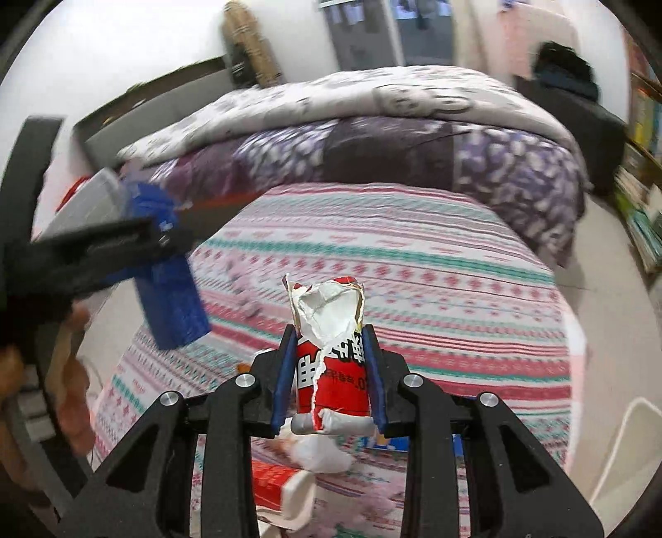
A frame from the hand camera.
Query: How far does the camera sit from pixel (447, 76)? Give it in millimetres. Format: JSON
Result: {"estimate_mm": 769}
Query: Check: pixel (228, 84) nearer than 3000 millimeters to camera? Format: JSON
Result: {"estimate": true}
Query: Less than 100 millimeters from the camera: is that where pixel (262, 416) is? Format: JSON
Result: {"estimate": true}
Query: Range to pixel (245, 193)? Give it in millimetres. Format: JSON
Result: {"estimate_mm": 612}
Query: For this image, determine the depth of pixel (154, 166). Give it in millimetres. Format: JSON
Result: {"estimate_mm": 886}
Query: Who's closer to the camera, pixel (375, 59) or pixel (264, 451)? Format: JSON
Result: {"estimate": "pixel (264, 451)"}
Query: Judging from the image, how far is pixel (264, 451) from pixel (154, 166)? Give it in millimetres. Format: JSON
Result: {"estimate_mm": 1207}
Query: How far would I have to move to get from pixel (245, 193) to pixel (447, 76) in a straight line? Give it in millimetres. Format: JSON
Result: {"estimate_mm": 965}
